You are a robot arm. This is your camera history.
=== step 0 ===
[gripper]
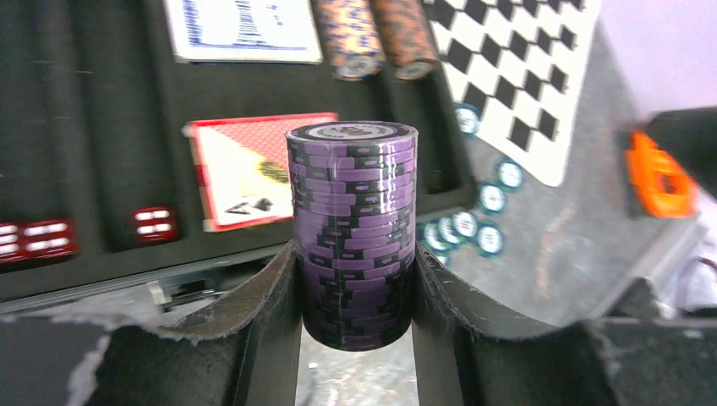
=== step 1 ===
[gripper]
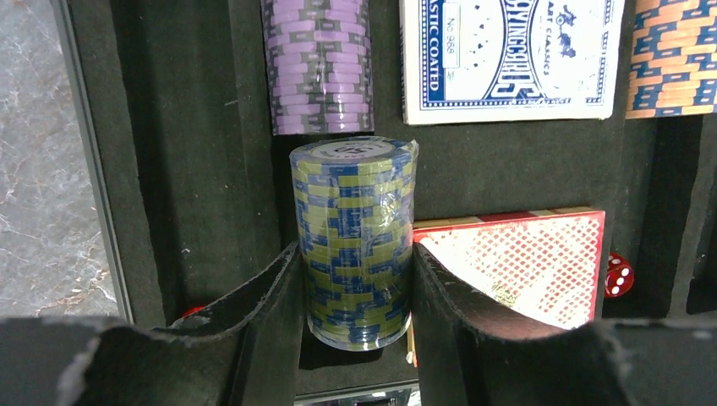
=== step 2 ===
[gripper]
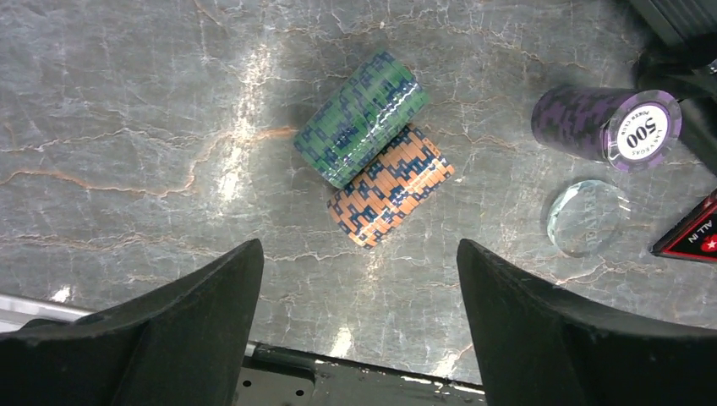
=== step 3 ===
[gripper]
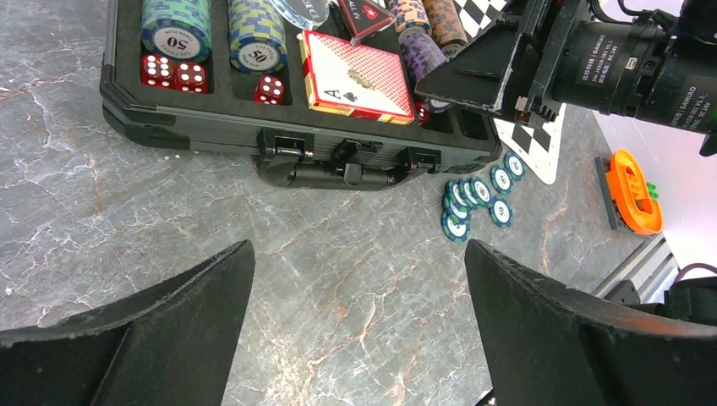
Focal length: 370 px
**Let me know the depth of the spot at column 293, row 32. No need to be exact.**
273 millimetres

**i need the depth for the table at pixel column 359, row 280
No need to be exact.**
315 millimetres

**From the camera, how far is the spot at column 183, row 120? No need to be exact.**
217 millimetres

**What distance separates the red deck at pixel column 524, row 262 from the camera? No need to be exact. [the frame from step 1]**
161 millimetres

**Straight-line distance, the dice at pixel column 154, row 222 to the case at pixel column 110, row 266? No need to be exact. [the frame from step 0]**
31 millimetres

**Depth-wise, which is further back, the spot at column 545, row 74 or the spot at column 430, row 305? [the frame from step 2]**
the spot at column 430, row 305

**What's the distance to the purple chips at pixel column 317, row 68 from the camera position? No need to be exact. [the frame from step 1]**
123 millimetres

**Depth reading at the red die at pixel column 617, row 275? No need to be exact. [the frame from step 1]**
187 millimetres

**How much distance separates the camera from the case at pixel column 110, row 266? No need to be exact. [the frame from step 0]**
185 millimetres

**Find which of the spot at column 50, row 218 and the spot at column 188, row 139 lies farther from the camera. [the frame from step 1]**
the spot at column 50, row 218

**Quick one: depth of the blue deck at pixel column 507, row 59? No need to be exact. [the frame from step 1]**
142 millimetres

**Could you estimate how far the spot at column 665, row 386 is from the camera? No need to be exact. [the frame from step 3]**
55 millimetres

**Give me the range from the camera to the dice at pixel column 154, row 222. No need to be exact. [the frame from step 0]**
203 millimetres

